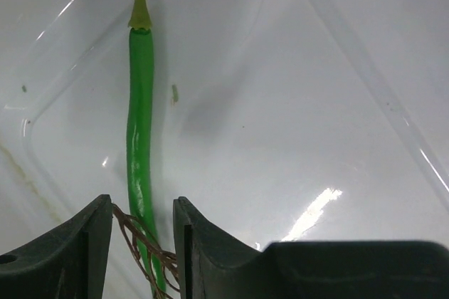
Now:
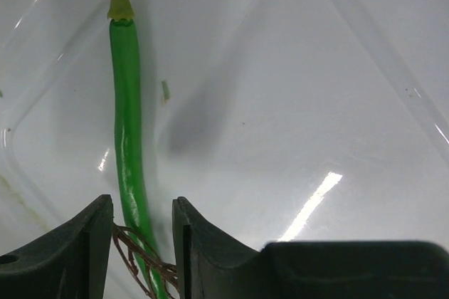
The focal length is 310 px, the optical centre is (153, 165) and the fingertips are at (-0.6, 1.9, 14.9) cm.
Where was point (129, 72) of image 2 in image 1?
[144, 74]
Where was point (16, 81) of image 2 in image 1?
[39, 78]
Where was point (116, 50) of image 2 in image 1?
[133, 55]
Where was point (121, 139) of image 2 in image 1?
[132, 135]
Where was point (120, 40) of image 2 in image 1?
[138, 47]
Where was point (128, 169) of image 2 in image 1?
[137, 162]
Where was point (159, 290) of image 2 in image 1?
[157, 277]
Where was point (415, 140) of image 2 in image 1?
[395, 150]
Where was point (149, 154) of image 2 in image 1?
[157, 150]
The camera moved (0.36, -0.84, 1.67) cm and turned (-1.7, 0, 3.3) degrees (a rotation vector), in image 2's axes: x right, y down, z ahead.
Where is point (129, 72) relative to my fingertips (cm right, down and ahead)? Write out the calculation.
Match in image 1: (144, 74)
Lens distortion: small
Without the rotation = (144, 74) rotated by (1.7, 0, -3.3) degrees = (138, 65)
Shift in x = 138 - 129 = 9 px, too small to triangulate
Estimated depth ≈ 15.0 cm
Right of the camera = (x - centre x) · depth / focal length = (129 - 153) · 15.0 / 310 = -1.2 cm
Down from the camera = (y - centre y) · depth / focal length = (72 - 165) · 15.0 / 310 = -4.5 cm
From the fingertips = (right, down, depth) - fingertips = (-1.2, -4.5, 15.0) - (-0.6, 1.9, 14.9) = (-0.6, -6.4, 0.1) cm
If I closed now, would that point be between the fingertips? no
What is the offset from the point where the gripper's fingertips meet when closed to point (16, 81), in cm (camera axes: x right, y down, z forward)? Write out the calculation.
Match in image 1: (39, 78)
Lens distortion: small
Without the rotation = (39, 78) rotated by (1.7, 0, -3.3) degrees = (33, 75)
Shift in x = 33 - 16 = 17 px
Pixels from centre = 33 - 153 = -120 px
Depth = (focal length · move right - pixels from centre · move ahead) / shift = (310 · 0.36 - (-120) · 1.67) / 17 = (111.6 - (-200.4)) / 17 = 312 / 17 = 18.4 cm
Right of the camera = (x - centre x) · depth / focal length = (16 - 153) · 18.4 / 310 = -8.1 cm
Down from the camera = (y - centre y) · depth / focal length = (81 - 165) · 18.4 / 310 = -5.0 cm
From the fingertips = (right, down, depth) - fingertips = (-8.1, -5.0, 18.4) - (-0.6, 1.9, 14.9) = (-7.5, -6.9, 3.5) cm
If I closed now, would that point be between the fingertips? no
